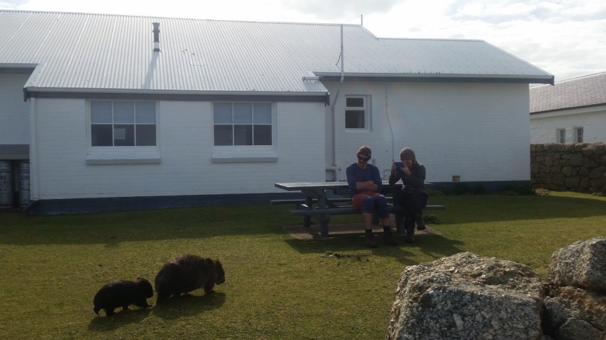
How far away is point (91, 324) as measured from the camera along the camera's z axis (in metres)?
5.35

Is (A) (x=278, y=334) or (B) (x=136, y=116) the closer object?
(A) (x=278, y=334)

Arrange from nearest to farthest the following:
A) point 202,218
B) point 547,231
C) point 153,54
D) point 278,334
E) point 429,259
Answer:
point 278,334
point 429,259
point 547,231
point 202,218
point 153,54

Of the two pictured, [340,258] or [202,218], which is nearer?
[340,258]

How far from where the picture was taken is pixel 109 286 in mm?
5662

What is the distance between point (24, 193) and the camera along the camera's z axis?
47.7ft

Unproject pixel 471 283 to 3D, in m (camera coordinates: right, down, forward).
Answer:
(1.13, 0.76, 4.23)

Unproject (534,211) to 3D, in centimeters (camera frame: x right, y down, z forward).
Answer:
(492, 89, 1340)

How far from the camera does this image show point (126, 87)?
1389cm

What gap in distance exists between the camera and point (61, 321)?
5462 millimetres

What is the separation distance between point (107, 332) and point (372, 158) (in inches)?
480

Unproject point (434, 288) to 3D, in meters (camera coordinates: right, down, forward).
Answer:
(0.83, 0.75, 3.95)

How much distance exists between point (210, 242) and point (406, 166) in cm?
323

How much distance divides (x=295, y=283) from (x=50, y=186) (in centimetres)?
867

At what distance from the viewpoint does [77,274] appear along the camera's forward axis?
7.37 m

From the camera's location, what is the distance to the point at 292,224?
37.6 feet

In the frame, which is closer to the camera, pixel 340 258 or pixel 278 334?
pixel 278 334

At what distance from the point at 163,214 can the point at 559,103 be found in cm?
2029

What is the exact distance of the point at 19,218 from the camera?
42.3ft

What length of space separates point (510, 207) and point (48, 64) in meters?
11.3

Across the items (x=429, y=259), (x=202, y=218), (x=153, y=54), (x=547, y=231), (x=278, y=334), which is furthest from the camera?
(x=153, y=54)

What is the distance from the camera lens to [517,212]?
43.5 ft

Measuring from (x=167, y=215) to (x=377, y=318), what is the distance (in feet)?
26.7
